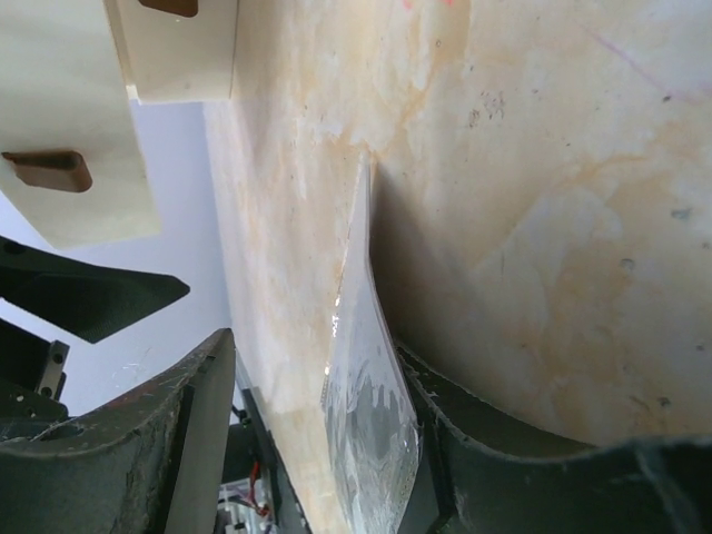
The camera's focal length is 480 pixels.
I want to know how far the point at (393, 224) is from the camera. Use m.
0.123 metres from the camera.
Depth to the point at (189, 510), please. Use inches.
Close to 3.4 inches.
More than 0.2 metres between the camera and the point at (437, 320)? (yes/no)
no
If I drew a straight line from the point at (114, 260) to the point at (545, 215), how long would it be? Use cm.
Roughly 77.4 centimetres.
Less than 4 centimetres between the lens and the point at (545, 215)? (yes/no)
no
